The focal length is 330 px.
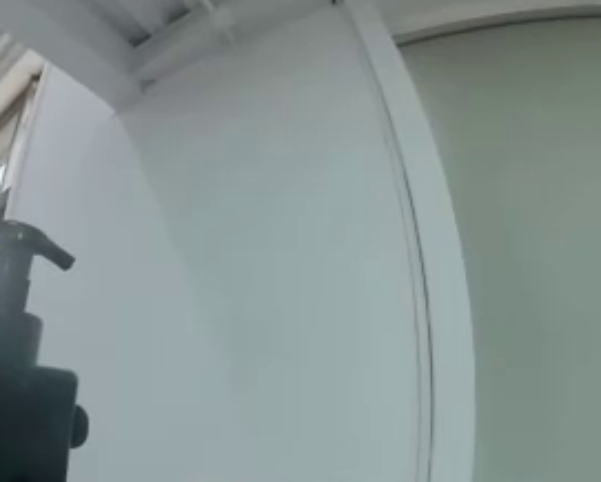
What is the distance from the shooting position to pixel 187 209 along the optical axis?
1.221m

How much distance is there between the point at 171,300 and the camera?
1.091 m

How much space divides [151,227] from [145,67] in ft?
2.842

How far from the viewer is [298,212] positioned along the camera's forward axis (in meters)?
1.080

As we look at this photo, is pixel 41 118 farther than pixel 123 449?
Yes

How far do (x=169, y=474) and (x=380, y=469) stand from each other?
25.22 inches

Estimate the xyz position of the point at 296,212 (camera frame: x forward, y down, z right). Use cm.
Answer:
(108.3, -8.8, -1.2)

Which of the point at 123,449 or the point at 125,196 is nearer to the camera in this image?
the point at 123,449

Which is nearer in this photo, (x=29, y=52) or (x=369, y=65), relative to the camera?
(x=369, y=65)

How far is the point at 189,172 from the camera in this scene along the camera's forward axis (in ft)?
4.228

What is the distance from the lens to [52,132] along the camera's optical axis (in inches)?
75.66

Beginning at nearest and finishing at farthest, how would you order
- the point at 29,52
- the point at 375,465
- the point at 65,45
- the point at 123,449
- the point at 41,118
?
the point at 375,465 → the point at 123,449 → the point at 65,45 → the point at 41,118 → the point at 29,52

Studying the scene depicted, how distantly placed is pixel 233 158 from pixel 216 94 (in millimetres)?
373

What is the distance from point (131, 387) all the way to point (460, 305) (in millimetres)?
1045

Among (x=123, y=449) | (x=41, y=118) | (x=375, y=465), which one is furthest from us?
(x=41, y=118)

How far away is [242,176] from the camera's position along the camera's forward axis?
47.04 inches

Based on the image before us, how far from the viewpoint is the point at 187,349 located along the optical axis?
1.002 m

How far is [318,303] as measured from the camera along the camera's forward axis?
0.954 meters

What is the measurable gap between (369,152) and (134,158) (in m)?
1.016

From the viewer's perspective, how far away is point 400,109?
3.493ft

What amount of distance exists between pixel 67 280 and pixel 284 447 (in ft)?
4.108

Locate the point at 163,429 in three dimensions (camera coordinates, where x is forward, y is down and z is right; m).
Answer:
(0.909, 0.612, -0.411)

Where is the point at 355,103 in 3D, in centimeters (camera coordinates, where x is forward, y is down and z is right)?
(117.2, -44.7, 19.6)
